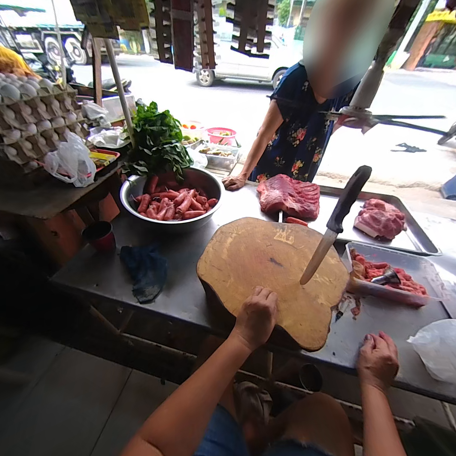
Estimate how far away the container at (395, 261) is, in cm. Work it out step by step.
Edge pixels: (344, 264), (445, 287)
Physical size ≈ 33.7 cm
Apparent size = √((445 − 344)² + (287 − 264)²) = 104 px
Focal length ≈ 190 px
Distance = focal length × physical size ÷ apparent size = 190 × 33.7 ÷ 104 = 61.6 cm
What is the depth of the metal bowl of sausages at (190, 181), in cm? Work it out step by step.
Edge pixels: (121, 203), (223, 188)
Physical size ≈ 41.5 cm
Apparent size = √((223 − 121)² + (203 − 188)²) = 103 px
Distance = focal length × physical size ÷ apparent size = 190 × 41.5 ÷ 103 = 76.6 cm
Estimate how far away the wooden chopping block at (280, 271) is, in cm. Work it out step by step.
Edge pixels: (209, 242), (338, 304)
Physical size ≈ 43.7 cm
Apparent size = √((338 − 209)² + (304 − 242)²) = 143 px
Distance = focal length × physical size ÷ apparent size = 190 × 43.7 ÷ 143 = 58.1 cm
